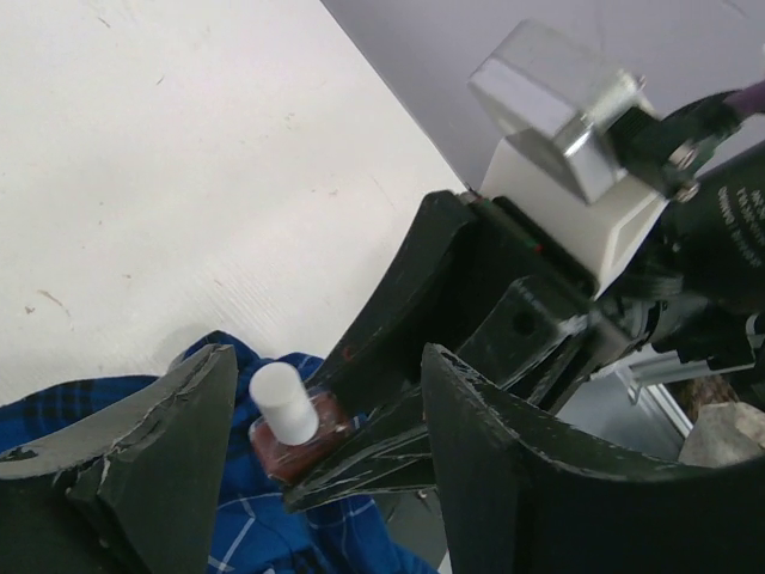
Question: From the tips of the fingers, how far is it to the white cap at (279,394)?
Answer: 0.023 m.

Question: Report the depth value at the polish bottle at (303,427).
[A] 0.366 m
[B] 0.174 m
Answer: B

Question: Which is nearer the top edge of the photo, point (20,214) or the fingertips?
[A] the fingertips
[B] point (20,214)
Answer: B

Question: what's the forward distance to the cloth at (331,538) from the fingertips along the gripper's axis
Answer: 0.013 m.

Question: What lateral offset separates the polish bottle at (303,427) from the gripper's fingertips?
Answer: 0.008 m left.

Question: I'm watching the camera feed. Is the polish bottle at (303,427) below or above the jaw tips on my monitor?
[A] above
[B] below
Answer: B

